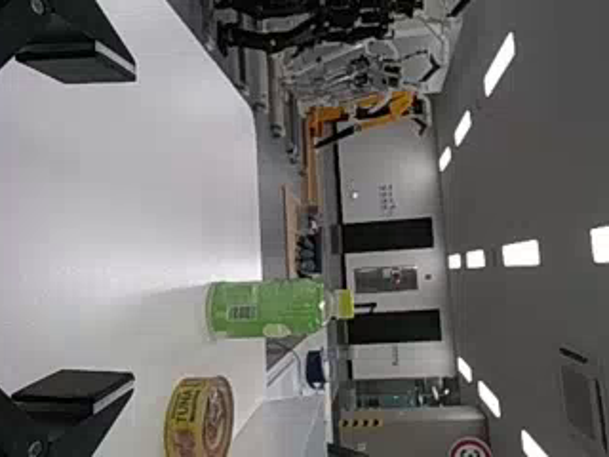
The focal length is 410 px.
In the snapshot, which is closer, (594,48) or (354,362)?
(594,48)

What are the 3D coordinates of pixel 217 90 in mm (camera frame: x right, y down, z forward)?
(-104, -168, 506)

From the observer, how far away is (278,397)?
1075mm

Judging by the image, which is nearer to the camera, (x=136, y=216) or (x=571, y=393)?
(x=136, y=216)

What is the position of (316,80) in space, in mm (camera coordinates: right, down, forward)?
(128, -1476, 4101)

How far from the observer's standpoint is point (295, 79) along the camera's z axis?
4265 mm

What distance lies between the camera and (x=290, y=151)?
4588mm

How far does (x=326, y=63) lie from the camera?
13.200 feet

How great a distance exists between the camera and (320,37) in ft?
8.77

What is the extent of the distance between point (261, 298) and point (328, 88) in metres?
4.02

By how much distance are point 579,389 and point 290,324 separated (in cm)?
387.0

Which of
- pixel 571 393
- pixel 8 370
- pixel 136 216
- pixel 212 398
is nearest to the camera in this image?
pixel 8 370

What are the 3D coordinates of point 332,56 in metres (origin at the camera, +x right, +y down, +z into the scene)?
(0.270, -1.663, 3.943)

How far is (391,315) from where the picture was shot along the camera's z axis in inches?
286.49

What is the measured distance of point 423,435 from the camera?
20.182 feet

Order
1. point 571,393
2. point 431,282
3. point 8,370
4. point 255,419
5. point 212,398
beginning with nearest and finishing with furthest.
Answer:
point 8,370
point 212,398
point 255,419
point 571,393
point 431,282

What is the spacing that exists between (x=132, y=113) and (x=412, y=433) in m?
6.94

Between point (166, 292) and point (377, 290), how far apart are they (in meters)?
7.22

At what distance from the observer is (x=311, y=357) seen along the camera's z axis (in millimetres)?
1479

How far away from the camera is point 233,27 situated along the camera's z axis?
268.5cm

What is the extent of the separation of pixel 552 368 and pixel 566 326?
543mm

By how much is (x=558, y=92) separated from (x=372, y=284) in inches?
185.49

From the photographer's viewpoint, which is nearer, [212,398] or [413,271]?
[212,398]
